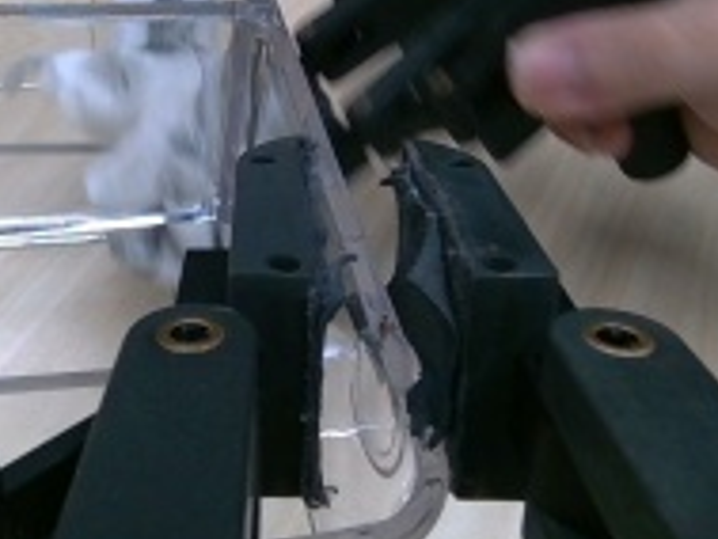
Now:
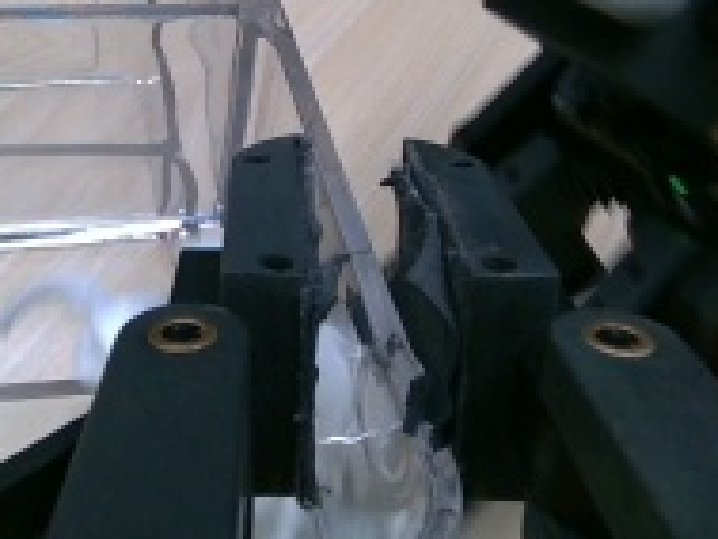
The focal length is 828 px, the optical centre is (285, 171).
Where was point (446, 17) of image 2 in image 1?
hidden
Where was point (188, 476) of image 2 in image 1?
on the gripper
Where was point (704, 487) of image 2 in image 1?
on the gripper
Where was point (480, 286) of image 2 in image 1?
on the gripper
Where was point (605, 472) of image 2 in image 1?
on the gripper
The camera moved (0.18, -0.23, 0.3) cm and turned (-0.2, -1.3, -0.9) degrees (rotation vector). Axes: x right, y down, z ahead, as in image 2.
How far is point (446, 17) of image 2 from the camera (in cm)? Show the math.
Same point in image 1: hidden, so can't triangulate
Depth by eye ≈ 37.7 cm
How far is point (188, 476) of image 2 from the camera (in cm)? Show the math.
Same point in image 1: it moves with the camera, so can't triangulate
Depth by eye ≈ 5.5 cm
